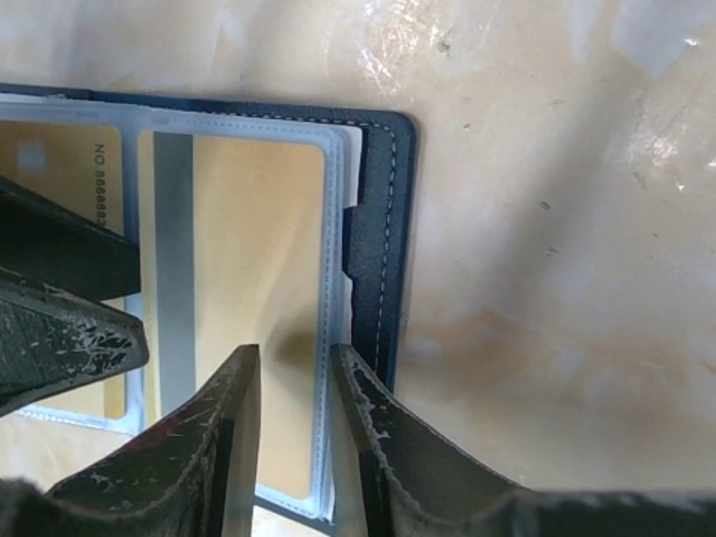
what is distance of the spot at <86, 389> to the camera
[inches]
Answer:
About 7.3 inches
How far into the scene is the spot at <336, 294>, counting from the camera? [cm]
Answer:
About 14.5 centimetres
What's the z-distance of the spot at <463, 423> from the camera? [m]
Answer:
About 0.141 metres
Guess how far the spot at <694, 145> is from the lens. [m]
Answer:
About 0.110 metres
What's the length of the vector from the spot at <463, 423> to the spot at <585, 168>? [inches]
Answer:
About 2.3 inches
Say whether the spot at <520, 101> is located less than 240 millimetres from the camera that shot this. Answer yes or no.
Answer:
Yes
